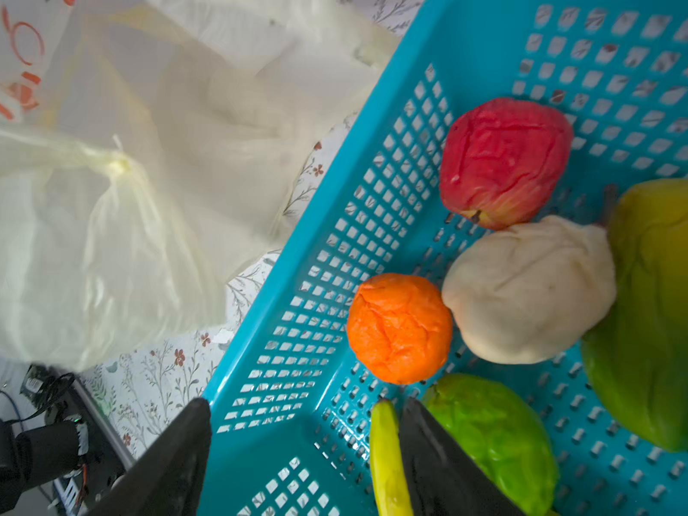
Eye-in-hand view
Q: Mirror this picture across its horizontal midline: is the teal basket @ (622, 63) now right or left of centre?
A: right
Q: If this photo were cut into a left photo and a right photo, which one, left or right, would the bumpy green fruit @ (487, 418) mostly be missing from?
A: left
